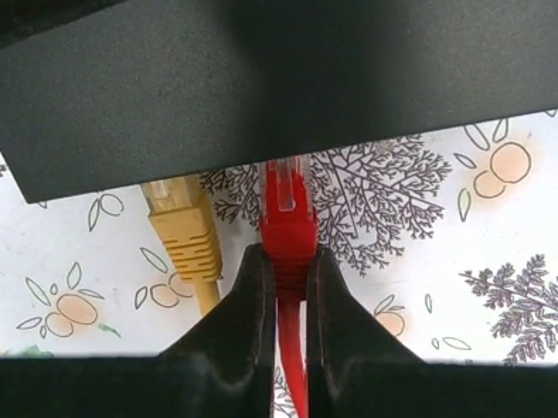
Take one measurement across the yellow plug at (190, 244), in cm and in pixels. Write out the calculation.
Real size ≈ 1.2 cm
Opposite edges: (167, 250), (217, 239)
Size in pixels = √((217 - 167)² + (250 - 239)²) = 51 px
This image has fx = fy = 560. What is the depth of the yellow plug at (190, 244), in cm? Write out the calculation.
Distance = focal length × real size / size in pixels = 560 × 1.2 / 51 = 13.2 cm
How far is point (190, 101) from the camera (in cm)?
10.7
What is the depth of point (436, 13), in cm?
9.6
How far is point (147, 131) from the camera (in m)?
0.11
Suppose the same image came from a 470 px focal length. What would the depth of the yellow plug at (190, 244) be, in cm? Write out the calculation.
Distance = focal length × real size / size in pixels = 470 × 1.2 / 51 = 11.1 cm
